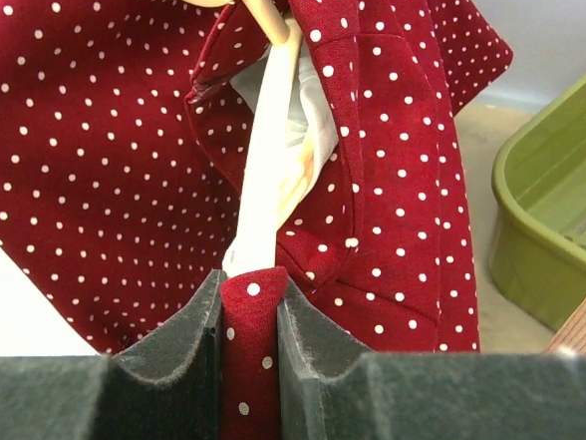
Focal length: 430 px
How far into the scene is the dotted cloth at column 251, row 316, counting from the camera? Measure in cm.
10.8 centimeters
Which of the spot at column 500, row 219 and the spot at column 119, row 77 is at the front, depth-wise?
The spot at column 119, row 77
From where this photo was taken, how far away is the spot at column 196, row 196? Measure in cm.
23.9 centimeters
